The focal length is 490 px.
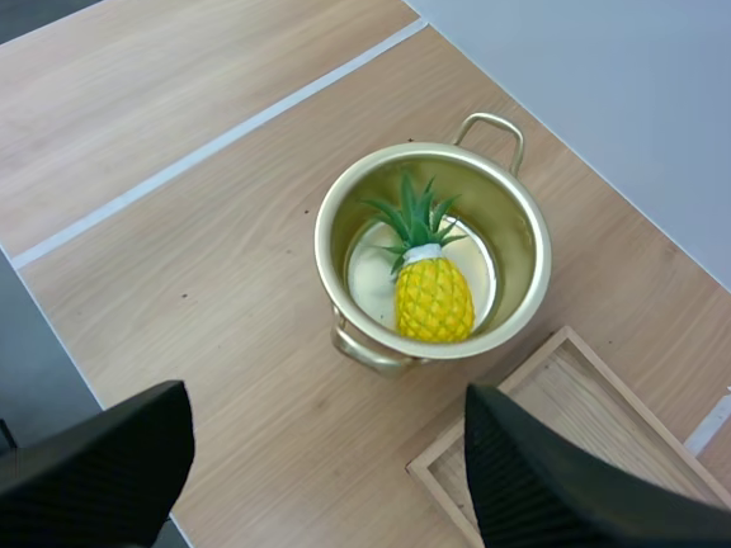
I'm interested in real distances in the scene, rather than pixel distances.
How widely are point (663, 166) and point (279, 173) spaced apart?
330 mm

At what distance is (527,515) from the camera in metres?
0.077

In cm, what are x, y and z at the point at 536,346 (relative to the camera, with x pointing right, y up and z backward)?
(13.8, -5.9, -39.2)

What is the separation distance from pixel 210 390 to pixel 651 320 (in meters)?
0.362

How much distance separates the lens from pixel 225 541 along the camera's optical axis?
334mm

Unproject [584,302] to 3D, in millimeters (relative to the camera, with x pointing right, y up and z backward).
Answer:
(185, -24, -408)

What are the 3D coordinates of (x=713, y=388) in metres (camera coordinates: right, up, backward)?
(0.281, -0.093, -0.384)

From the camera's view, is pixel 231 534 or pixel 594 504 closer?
pixel 594 504

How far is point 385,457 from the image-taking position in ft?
1.172

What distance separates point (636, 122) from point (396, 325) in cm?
26.1

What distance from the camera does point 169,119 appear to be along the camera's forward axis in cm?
46.3

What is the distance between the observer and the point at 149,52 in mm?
493

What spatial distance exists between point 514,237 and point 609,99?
150 mm

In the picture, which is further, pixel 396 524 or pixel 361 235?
pixel 361 235

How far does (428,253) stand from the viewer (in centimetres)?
36.2

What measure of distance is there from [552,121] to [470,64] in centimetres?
10.7

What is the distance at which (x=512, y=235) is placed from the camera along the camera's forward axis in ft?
1.258

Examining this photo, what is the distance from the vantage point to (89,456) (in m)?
0.080

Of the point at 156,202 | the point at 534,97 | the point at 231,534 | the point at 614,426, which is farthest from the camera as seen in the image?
the point at 534,97

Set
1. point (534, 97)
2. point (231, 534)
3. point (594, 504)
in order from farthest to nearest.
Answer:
point (534, 97)
point (231, 534)
point (594, 504)

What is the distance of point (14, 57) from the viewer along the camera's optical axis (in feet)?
1.583

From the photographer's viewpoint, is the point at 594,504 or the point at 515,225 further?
the point at 515,225

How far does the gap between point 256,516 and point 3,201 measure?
33.7cm
